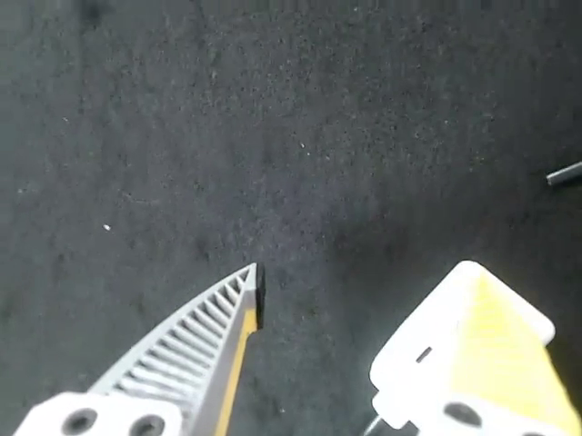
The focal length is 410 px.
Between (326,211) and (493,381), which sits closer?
(493,381)

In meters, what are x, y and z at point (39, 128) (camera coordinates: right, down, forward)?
(-0.115, -0.040, 0.198)

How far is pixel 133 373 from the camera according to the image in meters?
0.085

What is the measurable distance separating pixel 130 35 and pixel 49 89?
0.049 m

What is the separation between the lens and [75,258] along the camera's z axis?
0.188 m

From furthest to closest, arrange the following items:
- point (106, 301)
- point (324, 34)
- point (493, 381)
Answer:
point (106, 301) → point (324, 34) → point (493, 381)

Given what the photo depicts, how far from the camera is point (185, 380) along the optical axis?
8.5cm

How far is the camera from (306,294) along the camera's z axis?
15.7 cm

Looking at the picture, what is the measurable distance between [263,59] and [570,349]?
150 mm

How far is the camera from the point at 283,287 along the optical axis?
0.525 feet

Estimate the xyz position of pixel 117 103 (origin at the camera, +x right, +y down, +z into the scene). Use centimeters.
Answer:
(-7.3, -4.9, 18.6)

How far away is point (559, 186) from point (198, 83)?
14.0 cm

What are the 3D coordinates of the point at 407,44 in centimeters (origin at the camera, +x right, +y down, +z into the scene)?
(4.6, -6.2, 15.2)

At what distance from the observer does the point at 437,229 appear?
0.477 ft

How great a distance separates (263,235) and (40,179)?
0.114 metres

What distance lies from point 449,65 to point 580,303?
0.296 ft

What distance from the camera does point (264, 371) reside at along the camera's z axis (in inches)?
6.31

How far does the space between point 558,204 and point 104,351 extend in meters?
0.185

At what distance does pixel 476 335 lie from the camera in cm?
9.8

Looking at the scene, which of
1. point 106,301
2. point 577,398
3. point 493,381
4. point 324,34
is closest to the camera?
point 493,381

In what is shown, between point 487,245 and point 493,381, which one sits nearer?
point 493,381

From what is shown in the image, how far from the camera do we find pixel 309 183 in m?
0.159

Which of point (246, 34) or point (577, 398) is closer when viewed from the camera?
point (577, 398)
